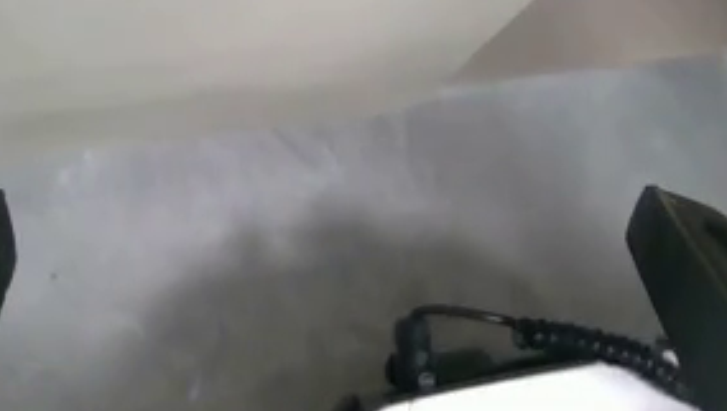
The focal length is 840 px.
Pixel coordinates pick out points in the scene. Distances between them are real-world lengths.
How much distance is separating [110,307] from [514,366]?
343mm

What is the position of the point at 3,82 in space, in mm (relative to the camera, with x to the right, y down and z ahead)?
(-196, -67, 432)

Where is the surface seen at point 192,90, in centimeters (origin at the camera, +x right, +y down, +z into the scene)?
(-10.8, -7.1, 51.2)

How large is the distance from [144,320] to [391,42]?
1.123ft

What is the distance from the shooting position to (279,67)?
1.644ft

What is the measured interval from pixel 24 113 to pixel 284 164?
283 millimetres

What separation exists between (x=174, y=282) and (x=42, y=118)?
22.9cm

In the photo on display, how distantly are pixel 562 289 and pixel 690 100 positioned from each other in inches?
9.04

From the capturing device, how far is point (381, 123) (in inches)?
30.40

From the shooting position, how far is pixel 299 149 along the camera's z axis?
74.7cm

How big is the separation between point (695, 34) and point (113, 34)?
46.5cm

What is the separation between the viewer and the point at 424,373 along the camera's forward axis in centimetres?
54.7

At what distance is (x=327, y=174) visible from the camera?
749mm

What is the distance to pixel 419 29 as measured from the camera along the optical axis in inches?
19.26

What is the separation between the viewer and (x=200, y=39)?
431 mm

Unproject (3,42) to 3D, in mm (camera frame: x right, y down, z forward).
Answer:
(-172, -78, 380)

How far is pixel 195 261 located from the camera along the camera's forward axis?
709 mm

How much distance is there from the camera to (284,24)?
0.434 meters
